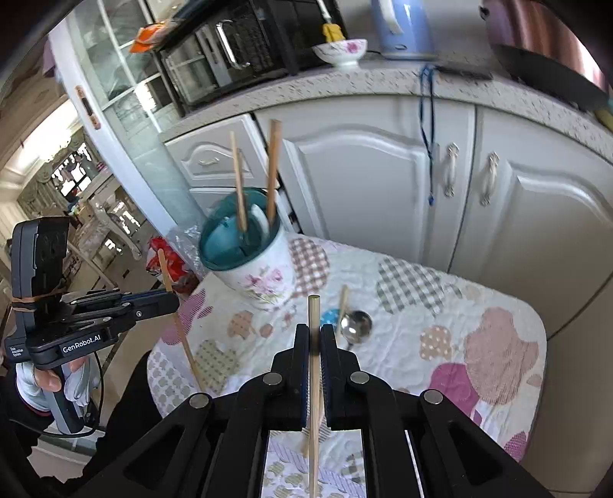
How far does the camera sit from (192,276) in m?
1.109

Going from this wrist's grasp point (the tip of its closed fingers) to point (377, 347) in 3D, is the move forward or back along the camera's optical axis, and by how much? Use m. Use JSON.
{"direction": "forward", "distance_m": 0.149}

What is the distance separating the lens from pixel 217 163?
61.2cm

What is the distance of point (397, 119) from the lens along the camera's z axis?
31.1cm

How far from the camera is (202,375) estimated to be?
31.0 cm

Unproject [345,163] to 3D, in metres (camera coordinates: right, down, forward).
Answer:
(0.074, -0.222, 0.447)

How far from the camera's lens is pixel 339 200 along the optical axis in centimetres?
54.4

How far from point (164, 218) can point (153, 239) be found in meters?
0.409

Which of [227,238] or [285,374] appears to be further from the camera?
[227,238]

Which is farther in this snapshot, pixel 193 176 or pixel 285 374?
pixel 193 176

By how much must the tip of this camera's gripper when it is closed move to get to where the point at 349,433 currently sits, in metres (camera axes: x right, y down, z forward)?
(0.044, 0.147, 0.092)

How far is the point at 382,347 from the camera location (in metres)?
0.277

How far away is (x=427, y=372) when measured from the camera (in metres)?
0.239

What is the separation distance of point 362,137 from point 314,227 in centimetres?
33.7

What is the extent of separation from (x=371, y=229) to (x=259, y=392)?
0.544 metres

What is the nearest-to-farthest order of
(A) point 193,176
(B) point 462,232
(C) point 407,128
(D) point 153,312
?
(D) point 153,312 < (C) point 407,128 < (B) point 462,232 < (A) point 193,176

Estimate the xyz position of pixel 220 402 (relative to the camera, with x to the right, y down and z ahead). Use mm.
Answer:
(-30, 44, 68)

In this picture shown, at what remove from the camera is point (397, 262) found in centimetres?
34.4

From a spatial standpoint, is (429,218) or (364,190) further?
(364,190)

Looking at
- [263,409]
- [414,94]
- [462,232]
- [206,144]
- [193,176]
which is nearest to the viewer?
[263,409]

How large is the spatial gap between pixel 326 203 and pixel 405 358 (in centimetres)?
42.9

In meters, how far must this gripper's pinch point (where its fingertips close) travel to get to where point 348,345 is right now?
0.179

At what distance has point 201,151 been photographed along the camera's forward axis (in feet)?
1.959

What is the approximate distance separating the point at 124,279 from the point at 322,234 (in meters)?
1.821

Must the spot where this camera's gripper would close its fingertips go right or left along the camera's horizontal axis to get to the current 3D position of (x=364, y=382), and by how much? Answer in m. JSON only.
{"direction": "right", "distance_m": 0.018}

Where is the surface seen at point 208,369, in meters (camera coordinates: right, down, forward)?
(-0.152, 0.149, 0.315)

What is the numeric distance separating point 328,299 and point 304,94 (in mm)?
354
